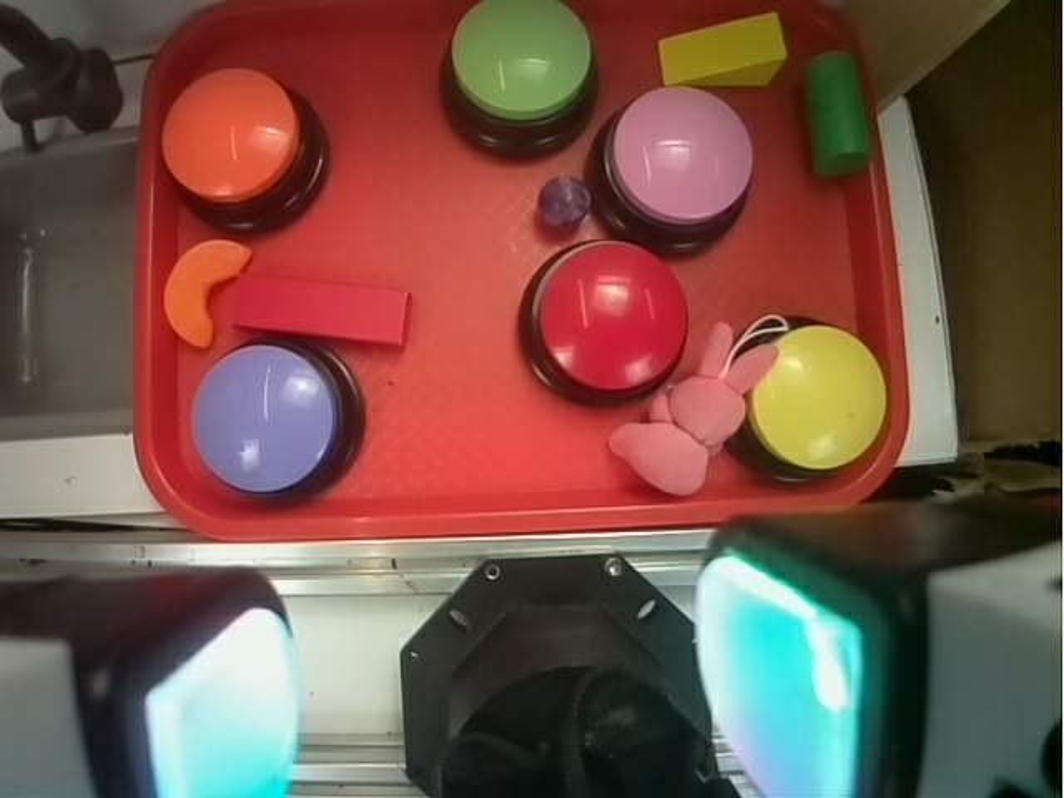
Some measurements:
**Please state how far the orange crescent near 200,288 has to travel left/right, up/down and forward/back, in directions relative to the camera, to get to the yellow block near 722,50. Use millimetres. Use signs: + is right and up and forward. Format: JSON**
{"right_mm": 281, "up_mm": 138, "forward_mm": 13}

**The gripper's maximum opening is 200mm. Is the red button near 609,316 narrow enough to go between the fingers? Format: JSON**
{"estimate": true}

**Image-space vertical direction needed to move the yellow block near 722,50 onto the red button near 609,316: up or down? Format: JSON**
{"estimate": "down"}

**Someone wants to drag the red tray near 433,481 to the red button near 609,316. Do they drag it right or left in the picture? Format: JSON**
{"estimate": "right"}

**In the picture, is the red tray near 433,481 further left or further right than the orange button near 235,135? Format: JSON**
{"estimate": "right"}

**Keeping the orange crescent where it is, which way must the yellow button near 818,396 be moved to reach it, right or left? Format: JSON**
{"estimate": "left"}

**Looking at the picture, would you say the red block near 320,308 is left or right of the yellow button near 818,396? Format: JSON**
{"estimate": "left"}

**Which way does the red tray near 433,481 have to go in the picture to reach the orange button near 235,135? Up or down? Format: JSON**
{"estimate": "up"}

